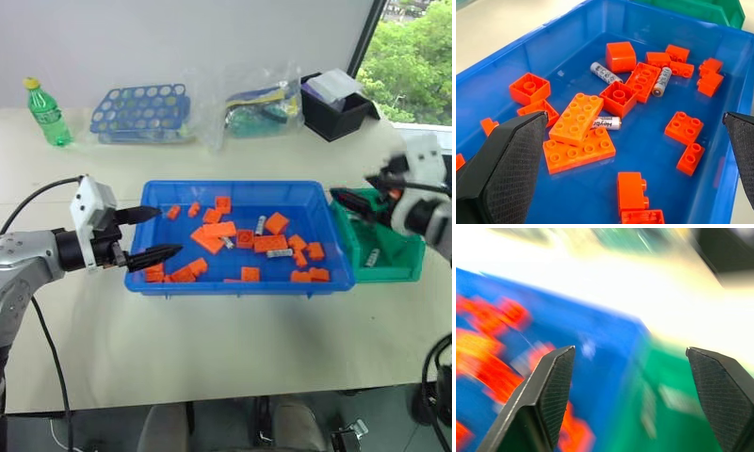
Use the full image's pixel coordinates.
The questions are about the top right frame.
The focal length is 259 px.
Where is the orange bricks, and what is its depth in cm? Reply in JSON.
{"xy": [575, 118], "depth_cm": 23.4}
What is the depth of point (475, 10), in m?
0.44
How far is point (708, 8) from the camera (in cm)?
32.8
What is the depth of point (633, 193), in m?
0.19
